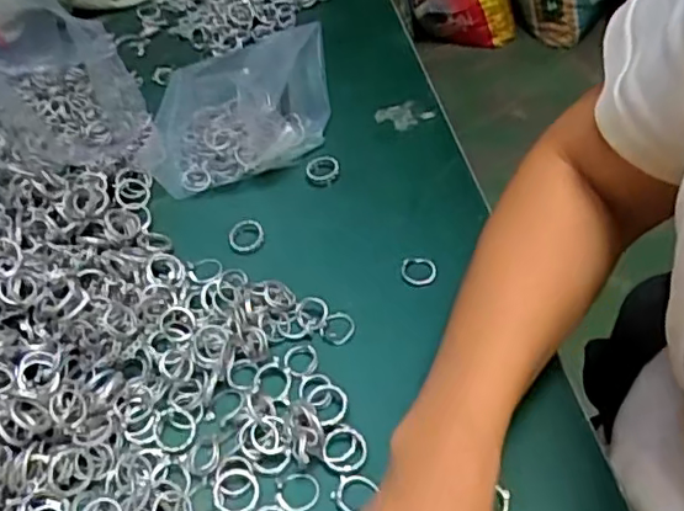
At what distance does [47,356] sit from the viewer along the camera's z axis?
1.325 ft

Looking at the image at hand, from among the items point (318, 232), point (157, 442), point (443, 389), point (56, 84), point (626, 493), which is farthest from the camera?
point (56, 84)

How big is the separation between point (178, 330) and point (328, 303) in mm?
93

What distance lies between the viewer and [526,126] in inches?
71.35

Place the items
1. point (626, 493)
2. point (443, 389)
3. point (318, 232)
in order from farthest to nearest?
1. point (318, 232)
2. point (626, 493)
3. point (443, 389)

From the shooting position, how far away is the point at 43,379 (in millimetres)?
400

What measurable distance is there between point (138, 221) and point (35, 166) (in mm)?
104

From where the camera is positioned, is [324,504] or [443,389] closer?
[443,389]

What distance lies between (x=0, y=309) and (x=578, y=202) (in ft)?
1.07

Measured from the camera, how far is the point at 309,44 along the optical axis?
52.4 cm

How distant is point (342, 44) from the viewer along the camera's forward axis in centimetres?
64.9

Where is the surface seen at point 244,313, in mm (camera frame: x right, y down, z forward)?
(-58, 34, 426)

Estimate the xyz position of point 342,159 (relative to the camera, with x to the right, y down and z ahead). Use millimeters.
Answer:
(0, -71, 533)

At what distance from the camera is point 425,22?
192.2 cm

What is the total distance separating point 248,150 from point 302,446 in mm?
247

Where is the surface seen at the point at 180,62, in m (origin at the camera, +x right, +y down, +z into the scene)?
(-0.143, -0.171, 0.638)

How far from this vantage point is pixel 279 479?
0.37 meters

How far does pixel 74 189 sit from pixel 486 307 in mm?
301

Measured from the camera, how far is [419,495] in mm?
269

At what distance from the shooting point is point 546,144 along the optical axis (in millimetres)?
380

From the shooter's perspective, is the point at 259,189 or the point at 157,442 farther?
the point at 259,189

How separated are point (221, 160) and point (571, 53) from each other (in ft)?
5.04

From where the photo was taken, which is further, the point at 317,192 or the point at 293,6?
the point at 293,6
